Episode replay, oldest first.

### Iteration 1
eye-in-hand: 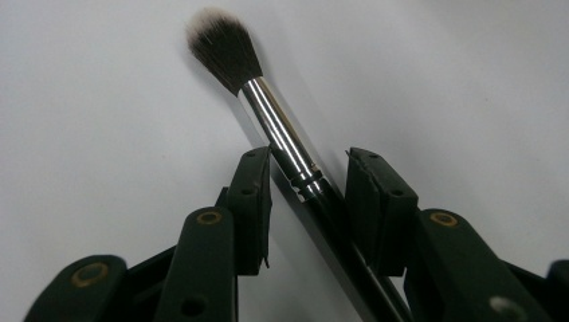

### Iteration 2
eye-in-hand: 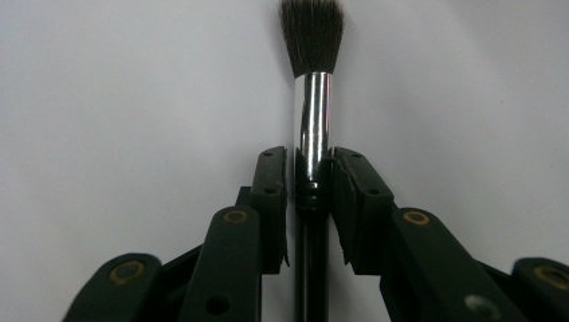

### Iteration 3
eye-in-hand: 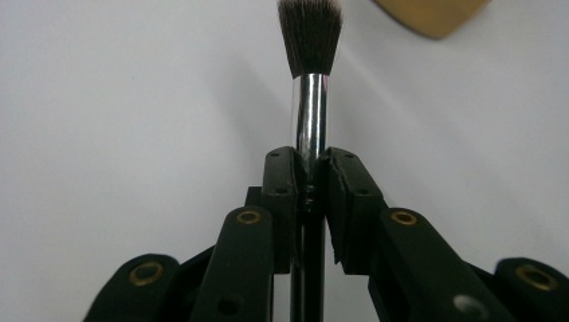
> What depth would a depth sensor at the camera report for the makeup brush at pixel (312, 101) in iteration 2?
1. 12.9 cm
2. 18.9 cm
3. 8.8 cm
3. 8.8 cm
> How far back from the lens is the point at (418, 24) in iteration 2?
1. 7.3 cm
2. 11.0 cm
2. 11.0 cm
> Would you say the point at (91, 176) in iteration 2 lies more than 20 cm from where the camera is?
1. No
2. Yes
1. No
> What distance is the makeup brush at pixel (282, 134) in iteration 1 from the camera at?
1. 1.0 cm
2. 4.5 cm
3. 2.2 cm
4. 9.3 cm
4. 9.3 cm
